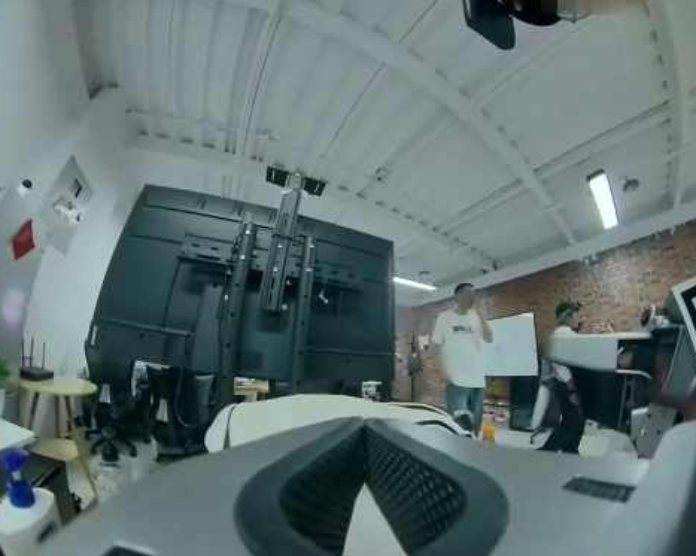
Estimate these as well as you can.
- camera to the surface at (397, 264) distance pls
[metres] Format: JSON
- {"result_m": 4.52}
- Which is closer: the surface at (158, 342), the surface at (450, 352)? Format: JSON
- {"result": "surface at (158, 342)"}
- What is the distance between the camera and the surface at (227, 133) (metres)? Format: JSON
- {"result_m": 1.86}
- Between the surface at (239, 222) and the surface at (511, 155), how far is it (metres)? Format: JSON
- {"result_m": 2.29}
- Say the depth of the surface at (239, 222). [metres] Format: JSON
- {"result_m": 0.88}
